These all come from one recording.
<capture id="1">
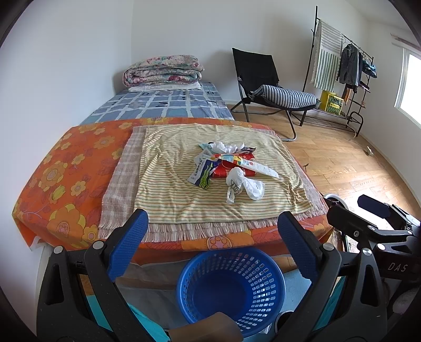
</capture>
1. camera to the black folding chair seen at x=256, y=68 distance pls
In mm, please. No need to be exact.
1527 millimetres
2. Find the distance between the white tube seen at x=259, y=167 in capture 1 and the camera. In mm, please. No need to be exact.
480 millimetres
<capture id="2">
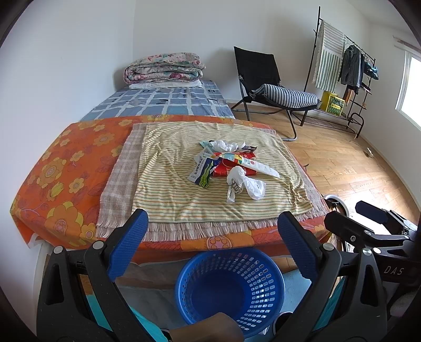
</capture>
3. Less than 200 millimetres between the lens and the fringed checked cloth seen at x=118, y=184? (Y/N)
N
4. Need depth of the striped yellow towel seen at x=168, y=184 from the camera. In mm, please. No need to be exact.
415 millimetres
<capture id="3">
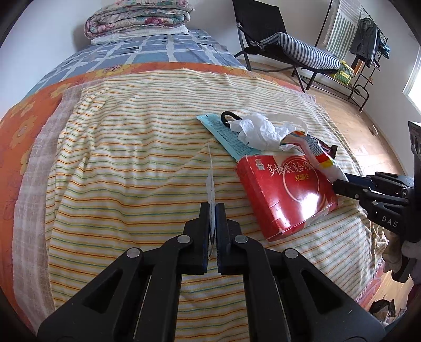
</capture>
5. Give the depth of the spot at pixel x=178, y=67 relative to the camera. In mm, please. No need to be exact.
347 millimetres
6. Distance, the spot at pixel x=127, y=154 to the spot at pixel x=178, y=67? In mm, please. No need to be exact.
298 millimetres
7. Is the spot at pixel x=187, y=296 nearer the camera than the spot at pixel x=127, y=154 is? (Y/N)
Y
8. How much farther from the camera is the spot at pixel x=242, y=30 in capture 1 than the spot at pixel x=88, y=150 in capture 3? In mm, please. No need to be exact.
1257 millimetres
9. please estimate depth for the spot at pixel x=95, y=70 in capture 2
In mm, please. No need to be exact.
828 millimetres
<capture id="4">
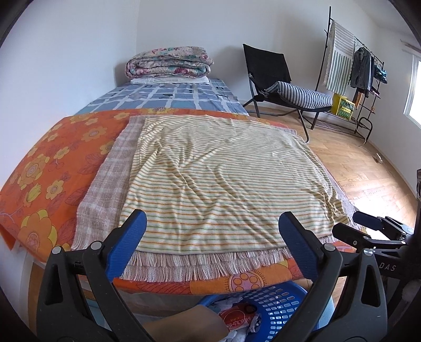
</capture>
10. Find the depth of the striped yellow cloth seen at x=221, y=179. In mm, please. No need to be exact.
334 millimetres
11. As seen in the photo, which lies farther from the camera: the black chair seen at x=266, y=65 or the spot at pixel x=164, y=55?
The black chair seen at x=266, y=65
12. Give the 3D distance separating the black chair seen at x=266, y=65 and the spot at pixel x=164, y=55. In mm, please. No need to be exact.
1034 millimetres
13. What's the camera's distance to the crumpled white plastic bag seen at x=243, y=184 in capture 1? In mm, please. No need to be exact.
406 millimetres
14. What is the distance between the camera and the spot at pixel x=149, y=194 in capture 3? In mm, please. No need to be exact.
142 millimetres
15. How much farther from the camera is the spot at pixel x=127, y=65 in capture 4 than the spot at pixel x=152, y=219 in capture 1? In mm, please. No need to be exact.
676 millimetres
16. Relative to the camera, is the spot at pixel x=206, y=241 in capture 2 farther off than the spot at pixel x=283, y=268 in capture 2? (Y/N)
N
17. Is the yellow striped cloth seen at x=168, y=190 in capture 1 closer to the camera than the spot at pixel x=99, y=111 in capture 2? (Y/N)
Y
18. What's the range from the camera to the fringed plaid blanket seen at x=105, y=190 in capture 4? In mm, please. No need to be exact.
276 millimetres
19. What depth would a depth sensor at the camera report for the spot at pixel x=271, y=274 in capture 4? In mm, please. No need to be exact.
198 millimetres
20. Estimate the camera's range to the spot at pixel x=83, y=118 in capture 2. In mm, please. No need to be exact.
801 millimetres
